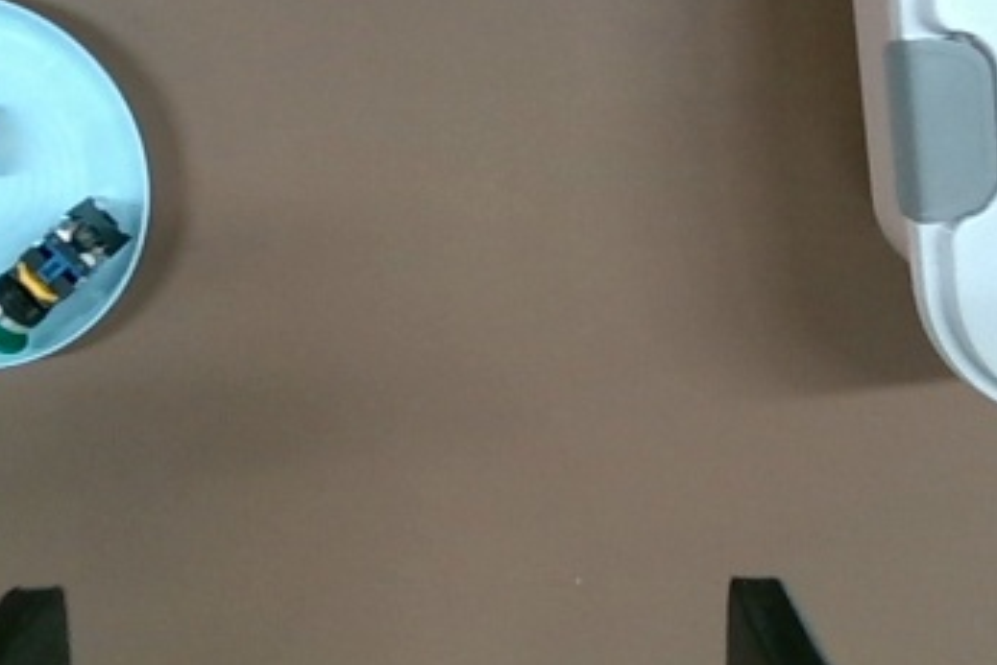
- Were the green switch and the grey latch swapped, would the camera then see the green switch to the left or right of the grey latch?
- Right.
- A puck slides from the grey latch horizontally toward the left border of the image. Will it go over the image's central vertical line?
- Yes.
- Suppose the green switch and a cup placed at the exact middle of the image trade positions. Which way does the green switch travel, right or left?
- Right.
